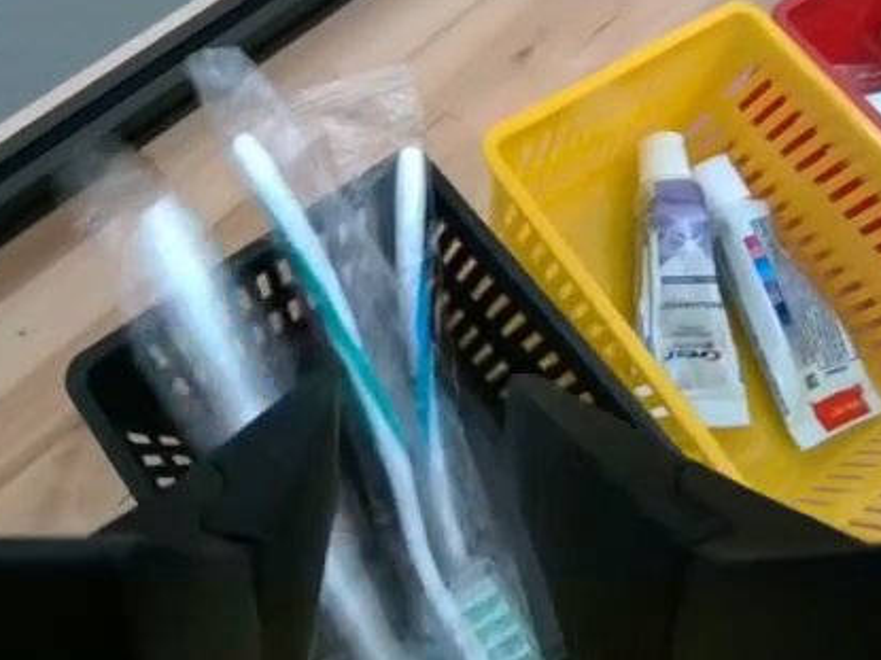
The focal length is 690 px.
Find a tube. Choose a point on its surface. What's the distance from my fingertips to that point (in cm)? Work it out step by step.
Where the fingertips would meet: at (428, 410), depth ~ 11.0 cm
Tube: at (828, 400), depth ~ 22.6 cm
Forward = object depth - fingertip depth = 22.6 - 11.0 = 11.6 cm
Right of the fingertips ~ 14.4 cm
Down from the fingertips ~ 1.7 cm
Distance = sqrt(forward**2 + right**2 + down**2) = sqrt(11.6**2 + 14.4**2 + 1.7**2) = 18.6 cm
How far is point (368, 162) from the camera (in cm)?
17.8
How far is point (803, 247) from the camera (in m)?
0.238
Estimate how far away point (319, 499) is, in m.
0.088
